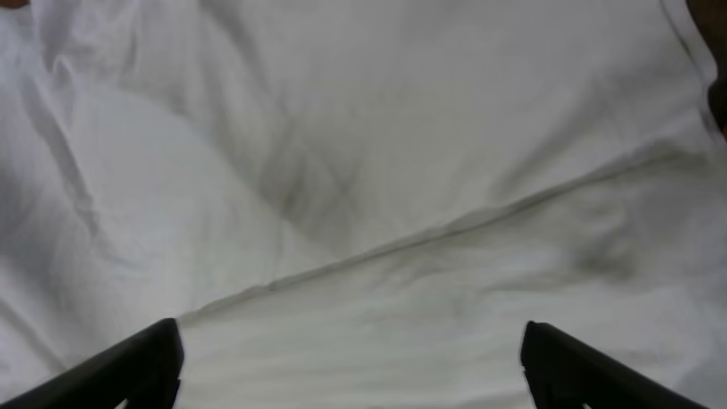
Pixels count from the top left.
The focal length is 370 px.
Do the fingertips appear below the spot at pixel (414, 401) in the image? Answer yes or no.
No.
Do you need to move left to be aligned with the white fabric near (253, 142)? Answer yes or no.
Yes.
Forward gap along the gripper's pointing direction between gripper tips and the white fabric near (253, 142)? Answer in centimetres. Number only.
12.8
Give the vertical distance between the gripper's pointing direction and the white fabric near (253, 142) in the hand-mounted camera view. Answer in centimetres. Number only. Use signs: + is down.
-1.7
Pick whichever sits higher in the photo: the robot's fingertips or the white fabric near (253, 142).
The white fabric near (253, 142).
